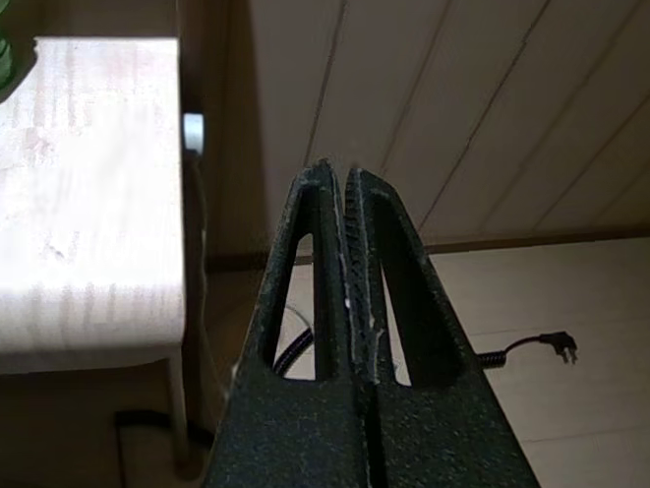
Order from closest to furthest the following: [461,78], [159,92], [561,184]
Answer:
[159,92] < [461,78] < [561,184]

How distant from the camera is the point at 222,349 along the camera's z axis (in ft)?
3.695

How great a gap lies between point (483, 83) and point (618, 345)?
661 millimetres

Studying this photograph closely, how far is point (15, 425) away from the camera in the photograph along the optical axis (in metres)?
0.988

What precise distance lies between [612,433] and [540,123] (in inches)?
22.80

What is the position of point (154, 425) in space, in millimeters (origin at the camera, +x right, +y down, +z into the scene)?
(-282, 298, 1036)

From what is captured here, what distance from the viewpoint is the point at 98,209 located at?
363mm

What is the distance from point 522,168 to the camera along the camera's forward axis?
1.049 m

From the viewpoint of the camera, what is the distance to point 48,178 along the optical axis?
36.7cm

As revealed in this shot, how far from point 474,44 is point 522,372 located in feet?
2.127

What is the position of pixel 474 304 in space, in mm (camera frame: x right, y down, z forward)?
(275, 112, 1210)

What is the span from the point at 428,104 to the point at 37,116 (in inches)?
22.50

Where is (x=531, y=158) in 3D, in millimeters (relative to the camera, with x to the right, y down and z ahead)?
(326, -136, 1027)

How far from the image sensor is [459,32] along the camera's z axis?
0.731 meters

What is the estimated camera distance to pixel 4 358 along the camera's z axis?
1.129 feet

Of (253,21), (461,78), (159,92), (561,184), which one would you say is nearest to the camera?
(159,92)

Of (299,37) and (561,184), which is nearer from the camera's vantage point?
(299,37)

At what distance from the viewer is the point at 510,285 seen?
4.073 feet

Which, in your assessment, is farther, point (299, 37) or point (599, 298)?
point (599, 298)

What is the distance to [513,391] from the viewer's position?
115.0 cm

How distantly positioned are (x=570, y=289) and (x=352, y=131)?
24.82 inches

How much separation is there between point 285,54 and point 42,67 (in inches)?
13.97

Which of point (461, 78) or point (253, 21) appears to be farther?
point (461, 78)
